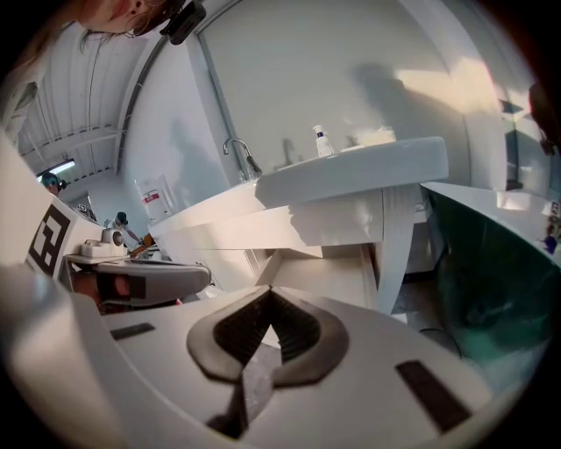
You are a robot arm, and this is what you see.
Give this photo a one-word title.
Workspace
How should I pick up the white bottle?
Grip its body gently, keeping it upright.
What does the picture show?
A fisheye view past dark gripper jaws shows a white counter with a curved faucet and a white bottle, an open drawer below, and a dark green surface on the right.
Depth-wise, which is further back, the drawer at (329, 264) or the point at (227, 206)?
The drawer at (329, 264).
